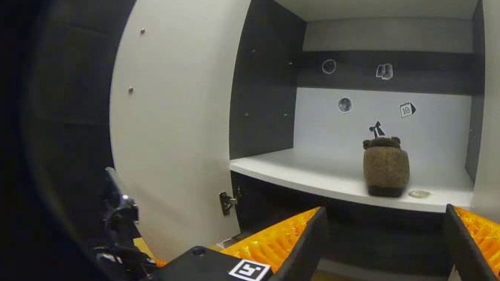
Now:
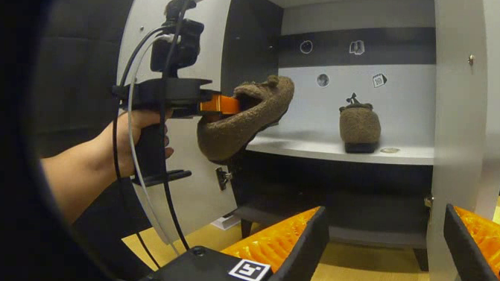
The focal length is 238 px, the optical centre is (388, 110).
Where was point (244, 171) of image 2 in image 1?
[249, 196]
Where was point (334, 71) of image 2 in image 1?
[357, 95]
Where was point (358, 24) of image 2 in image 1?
[387, 45]
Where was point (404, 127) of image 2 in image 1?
[435, 164]
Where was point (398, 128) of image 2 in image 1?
[428, 165]
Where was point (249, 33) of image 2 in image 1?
[266, 47]
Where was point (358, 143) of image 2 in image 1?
[384, 186]
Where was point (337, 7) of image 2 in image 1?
[366, 25]
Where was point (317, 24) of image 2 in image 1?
[342, 41]
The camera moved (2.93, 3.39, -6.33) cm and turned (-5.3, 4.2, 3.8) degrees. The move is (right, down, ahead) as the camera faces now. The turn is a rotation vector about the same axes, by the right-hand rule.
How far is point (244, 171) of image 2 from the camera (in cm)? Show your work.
Same point in image 1: (249, 196)
Lens distortion: too large to triangulate
Depth ≈ 50.2 cm
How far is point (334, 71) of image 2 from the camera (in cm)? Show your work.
Same point in image 1: (357, 95)
Lens distortion: too large to triangulate
Depth ≈ 69.4 cm
